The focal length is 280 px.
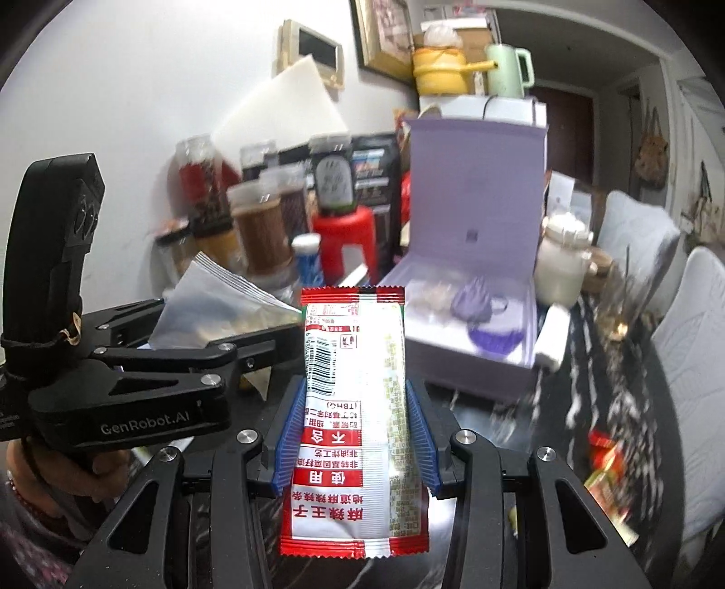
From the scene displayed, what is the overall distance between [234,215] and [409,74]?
1.045m

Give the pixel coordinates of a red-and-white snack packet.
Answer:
(353, 407)

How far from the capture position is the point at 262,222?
27.2 centimetres

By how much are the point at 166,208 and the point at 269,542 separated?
43.6 cm

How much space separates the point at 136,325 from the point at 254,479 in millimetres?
121

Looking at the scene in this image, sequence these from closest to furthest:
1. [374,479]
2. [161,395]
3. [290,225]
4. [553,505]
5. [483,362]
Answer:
[553,505] → [161,395] → [374,479] → [483,362] → [290,225]

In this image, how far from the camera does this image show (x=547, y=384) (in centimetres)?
27.3

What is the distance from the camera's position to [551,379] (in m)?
0.278

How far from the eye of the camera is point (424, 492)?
0.089 m

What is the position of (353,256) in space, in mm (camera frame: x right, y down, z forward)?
(-4, -71, 370)

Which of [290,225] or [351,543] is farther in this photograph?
[290,225]

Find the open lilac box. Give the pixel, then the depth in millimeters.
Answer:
[476, 358], 262 millimeters

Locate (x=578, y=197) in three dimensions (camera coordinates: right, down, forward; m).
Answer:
(0.655, -0.331, 0.578)

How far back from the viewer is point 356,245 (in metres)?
0.375

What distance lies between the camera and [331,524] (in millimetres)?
81

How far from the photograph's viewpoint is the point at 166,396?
6.5cm

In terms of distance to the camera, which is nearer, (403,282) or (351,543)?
(351,543)

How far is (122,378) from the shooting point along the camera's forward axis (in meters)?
0.060
